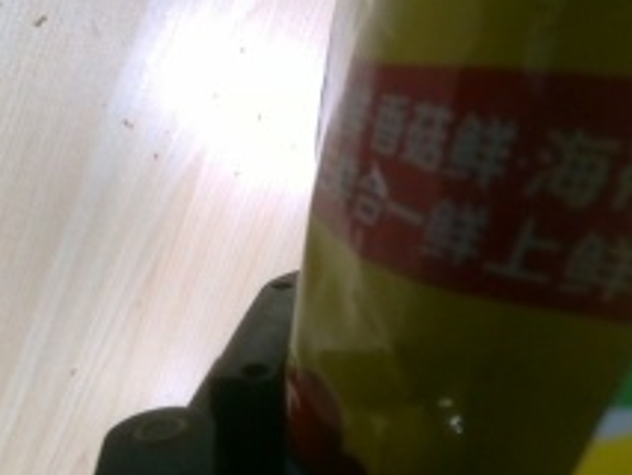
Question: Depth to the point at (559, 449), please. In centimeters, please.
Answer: 4.8

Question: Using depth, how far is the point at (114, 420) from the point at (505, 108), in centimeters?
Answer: 28.7

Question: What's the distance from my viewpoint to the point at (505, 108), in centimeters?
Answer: 4.7

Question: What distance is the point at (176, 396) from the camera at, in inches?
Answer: 13.4

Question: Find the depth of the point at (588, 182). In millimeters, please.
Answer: 45

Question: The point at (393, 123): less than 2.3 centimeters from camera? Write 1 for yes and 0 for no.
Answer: 0

